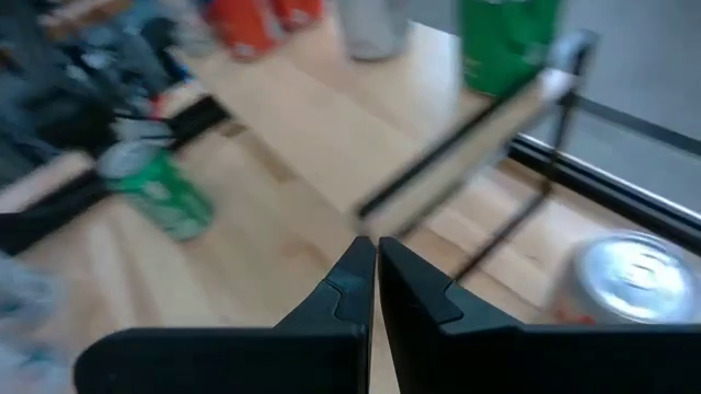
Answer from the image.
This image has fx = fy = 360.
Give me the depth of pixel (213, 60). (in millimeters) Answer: Roughly 402 mm
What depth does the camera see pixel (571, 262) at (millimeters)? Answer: Roughly 208 mm
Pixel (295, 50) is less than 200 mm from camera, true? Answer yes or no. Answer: No
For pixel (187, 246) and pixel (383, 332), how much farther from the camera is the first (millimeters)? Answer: Roughly 114 mm
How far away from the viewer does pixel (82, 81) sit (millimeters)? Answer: Roughly 456 mm
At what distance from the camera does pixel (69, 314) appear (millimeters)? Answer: Roughly 411 mm
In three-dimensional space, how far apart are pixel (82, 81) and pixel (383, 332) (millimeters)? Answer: Roughly 483 mm
